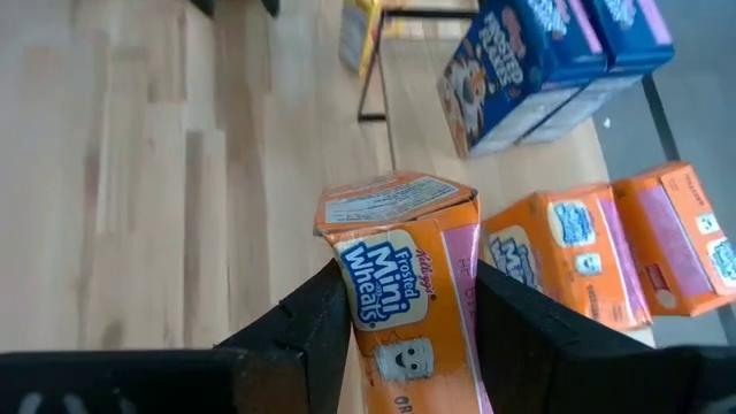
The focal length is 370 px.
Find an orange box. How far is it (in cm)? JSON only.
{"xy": [681, 246], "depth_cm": 18.2}
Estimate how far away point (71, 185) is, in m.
0.40
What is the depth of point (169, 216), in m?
0.41
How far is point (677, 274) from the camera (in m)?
0.18
